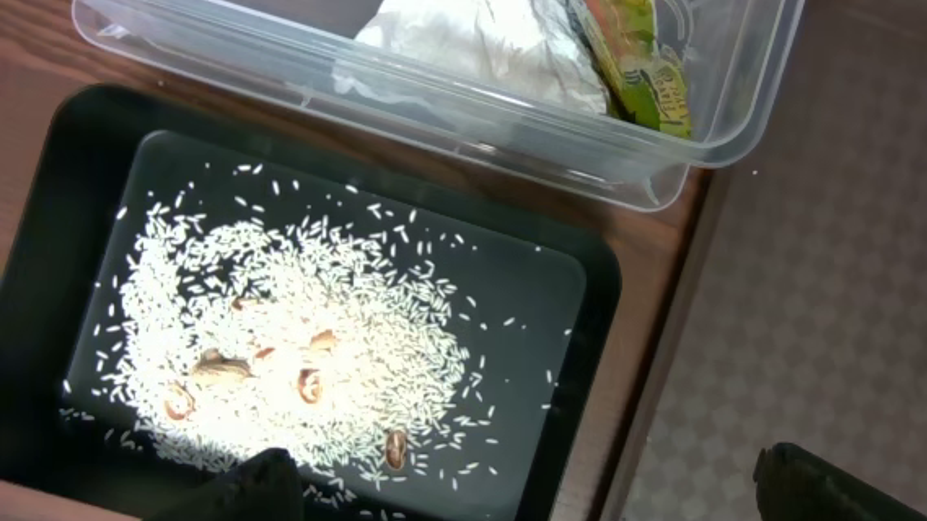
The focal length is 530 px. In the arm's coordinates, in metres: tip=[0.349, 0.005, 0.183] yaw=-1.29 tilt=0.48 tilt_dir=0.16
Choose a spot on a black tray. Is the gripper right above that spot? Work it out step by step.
Black tray: pixel (132, 145)
Where the gripper would land: (500, 357)
Offset right in the image ≈ -0.194 m
Offset up in the image ≈ 0.109 m
Image right, in the arm's axes = (cos(yaw), sin(yaw)) = (cos(-1.29), sin(-1.29)) = (0.277, -0.961)
Image up, in the arm's axes = (-sin(yaw), cos(yaw)) = (0.961, 0.277)
Move = offset right × image right + offset up × image up = -0.194 × (0.277, -0.961) + 0.109 × (0.961, 0.277) = (0.051, 0.217) m
Goal = tip + move = (0.349, 0.005) + (0.051, 0.217) = (0.400, 0.222) m
Length of the move = √(0.051² + 0.217²) = 0.223 m
Lined up (within 0.02 m)? 0.223 ≥ 0.02, so no
